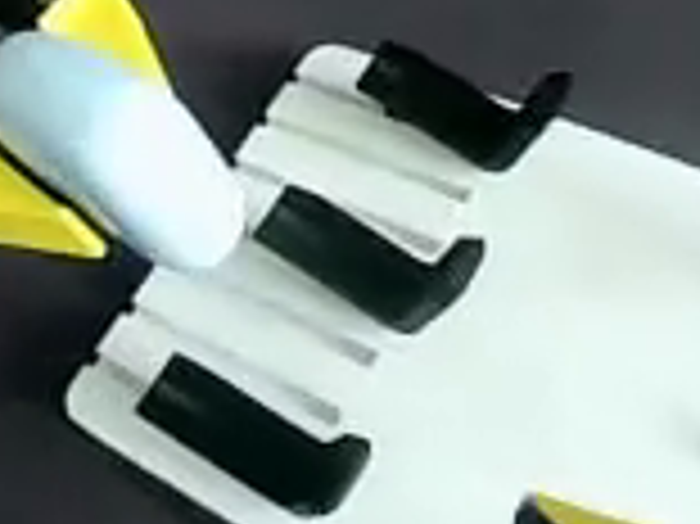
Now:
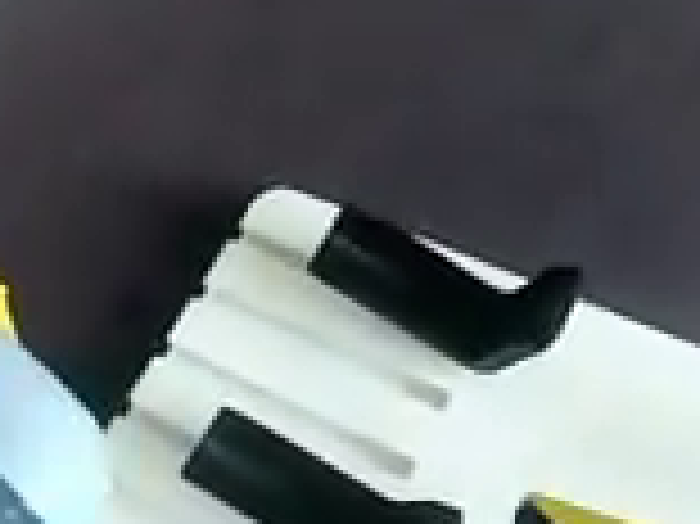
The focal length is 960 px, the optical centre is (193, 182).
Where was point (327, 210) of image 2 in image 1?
[367, 57]
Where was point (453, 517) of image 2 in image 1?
[476, 250]
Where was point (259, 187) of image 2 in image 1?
[312, 45]
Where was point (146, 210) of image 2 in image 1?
[212, 61]
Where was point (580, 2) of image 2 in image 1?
out of view
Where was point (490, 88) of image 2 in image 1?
out of view
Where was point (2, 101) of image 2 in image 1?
out of view
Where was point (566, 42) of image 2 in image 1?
out of view
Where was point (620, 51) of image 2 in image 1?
out of view
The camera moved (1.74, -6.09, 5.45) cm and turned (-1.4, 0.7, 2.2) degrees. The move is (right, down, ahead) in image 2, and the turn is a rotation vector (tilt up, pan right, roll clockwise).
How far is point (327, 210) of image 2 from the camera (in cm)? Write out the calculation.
In image 1: (367, 57)
Lens distortion: small
Without the rotation = (367, 57) rotated by (1.4, -0.7, -2.2) degrees = (350, 27)
Parallax in y = 27 - 210 = -183 px
Pixels from centre = 27 - 182 = -155 px
Depth = (focal length · move down - pixels from centre · move ahead) / parallax = (960 · (-6.09) - (-155) · 5.45) / (-183) = (-5846.4 - (-844.75)) / (-183) = -5001.65 / (-183) = 27.3 cm
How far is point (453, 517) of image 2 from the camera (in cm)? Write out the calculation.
In image 1: (476, 250)
Lens distortion: too large to triangulate
Estimated depth ≈ 18.1 cm
